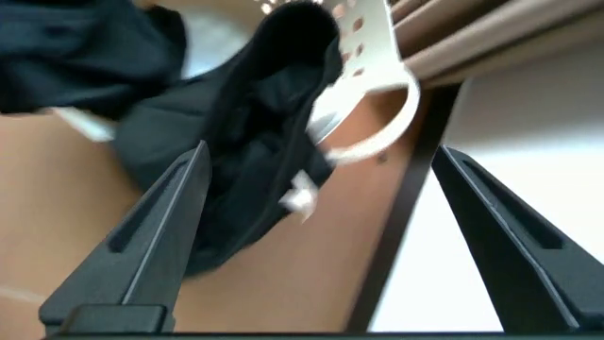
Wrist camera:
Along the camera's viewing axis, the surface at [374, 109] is 80.5 cm out.
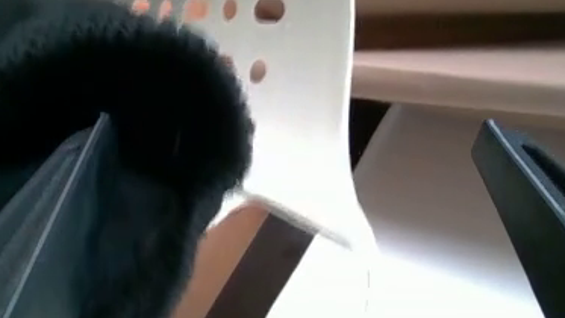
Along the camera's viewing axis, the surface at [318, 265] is 61.1 cm out.
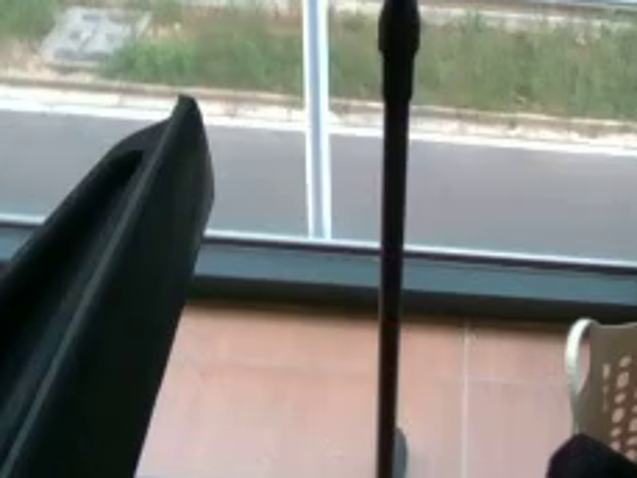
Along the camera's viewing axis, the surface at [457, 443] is 131.7 cm out.
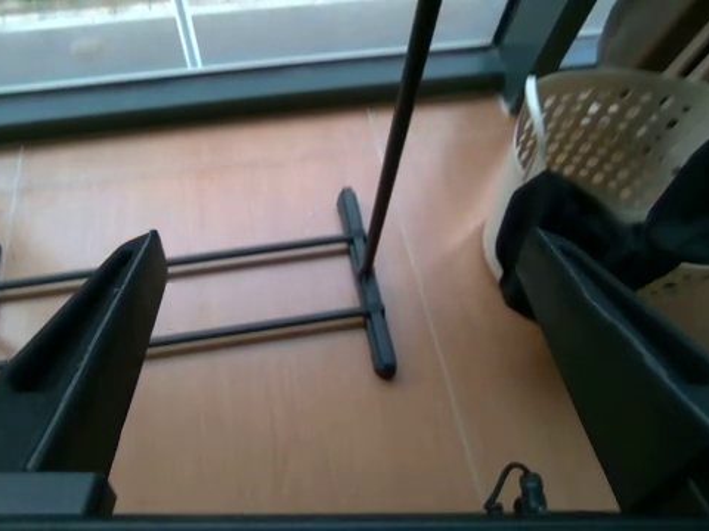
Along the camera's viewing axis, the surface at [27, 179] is 83.4 cm out.
